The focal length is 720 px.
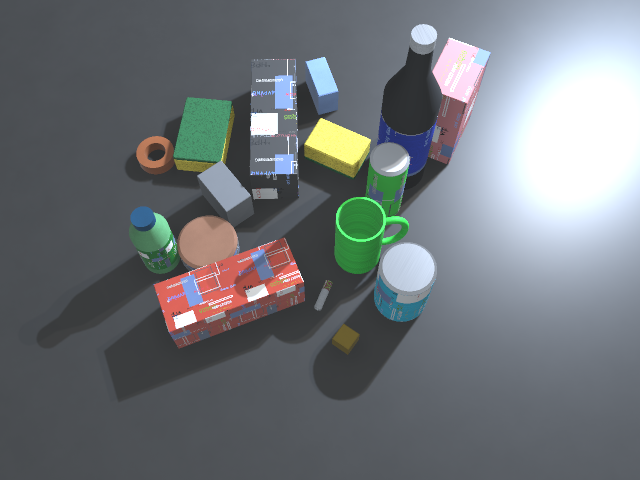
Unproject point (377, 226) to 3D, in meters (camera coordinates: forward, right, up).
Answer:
(1.000, 0.080, 0.019)

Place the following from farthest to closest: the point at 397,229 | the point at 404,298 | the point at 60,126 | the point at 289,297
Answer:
the point at 60,126 → the point at 397,229 → the point at 289,297 → the point at 404,298

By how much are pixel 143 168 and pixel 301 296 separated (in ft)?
1.063

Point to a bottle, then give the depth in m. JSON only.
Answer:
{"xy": [413, 103], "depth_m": 0.905}

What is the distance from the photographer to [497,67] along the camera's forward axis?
1.186m

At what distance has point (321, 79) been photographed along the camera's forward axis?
43.86 inches

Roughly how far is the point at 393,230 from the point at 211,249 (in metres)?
0.266

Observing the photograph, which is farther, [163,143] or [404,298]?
[163,143]

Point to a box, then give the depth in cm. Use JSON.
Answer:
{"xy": [226, 194], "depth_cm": 102.1}

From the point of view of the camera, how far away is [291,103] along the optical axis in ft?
3.507

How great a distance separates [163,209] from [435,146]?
41.6cm

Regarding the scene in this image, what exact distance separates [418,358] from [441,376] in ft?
0.126

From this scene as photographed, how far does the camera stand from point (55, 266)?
1037 mm

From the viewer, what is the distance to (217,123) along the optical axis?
3.597 ft

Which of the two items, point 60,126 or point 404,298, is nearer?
point 404,298

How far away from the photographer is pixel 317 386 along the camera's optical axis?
962mm

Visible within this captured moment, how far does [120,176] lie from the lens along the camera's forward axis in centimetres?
110.0

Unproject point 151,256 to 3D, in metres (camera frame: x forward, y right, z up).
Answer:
(0.976, -0.228, -0.022)

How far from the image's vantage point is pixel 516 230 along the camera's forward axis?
3.476 feet
